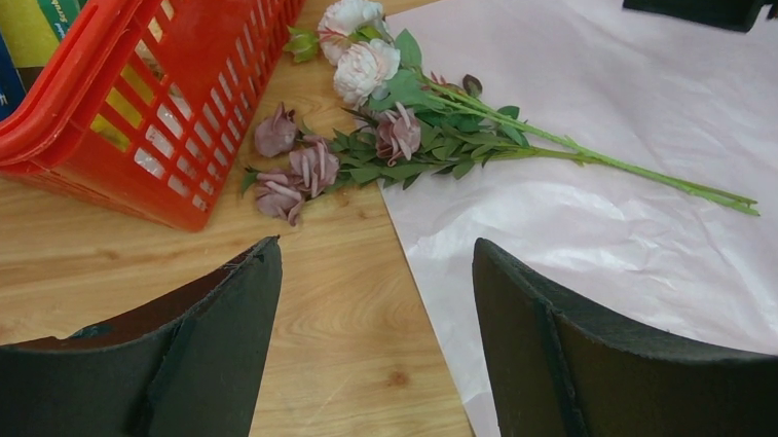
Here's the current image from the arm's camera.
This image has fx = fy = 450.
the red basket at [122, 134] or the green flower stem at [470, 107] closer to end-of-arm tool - The red basket.
